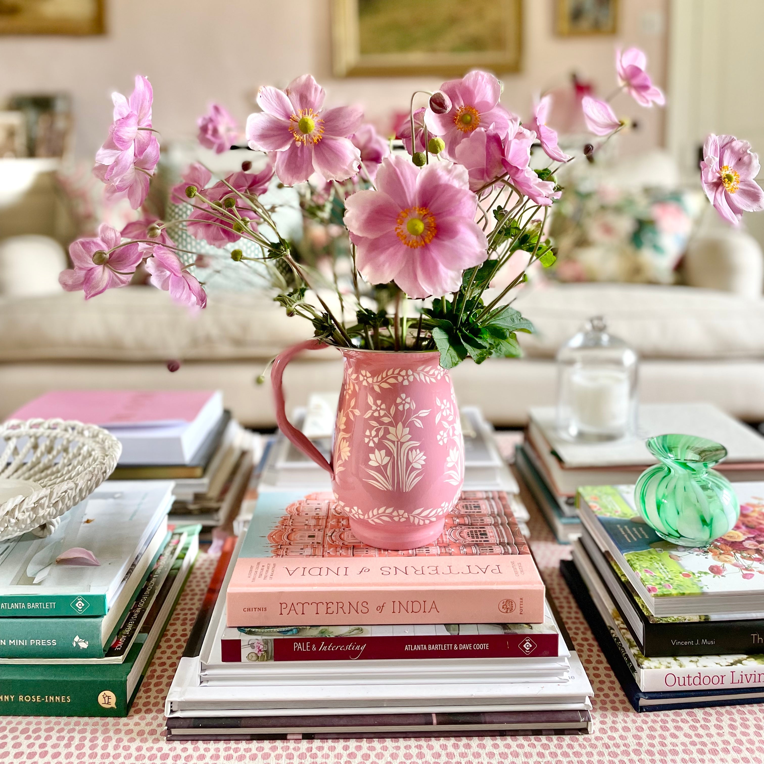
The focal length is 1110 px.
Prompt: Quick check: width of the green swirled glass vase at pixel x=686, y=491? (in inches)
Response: 4.3 inches

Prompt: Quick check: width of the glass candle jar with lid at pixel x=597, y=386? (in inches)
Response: 3.9 inches

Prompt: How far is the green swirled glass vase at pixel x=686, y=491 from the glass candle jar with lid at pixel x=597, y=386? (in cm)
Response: 38.7 centimeters

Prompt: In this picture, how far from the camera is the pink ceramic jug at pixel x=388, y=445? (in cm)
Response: 101.7 centimeters

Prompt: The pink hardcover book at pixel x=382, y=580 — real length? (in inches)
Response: 10.6 inches

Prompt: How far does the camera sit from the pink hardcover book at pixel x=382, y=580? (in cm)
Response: 97.7 centimeters

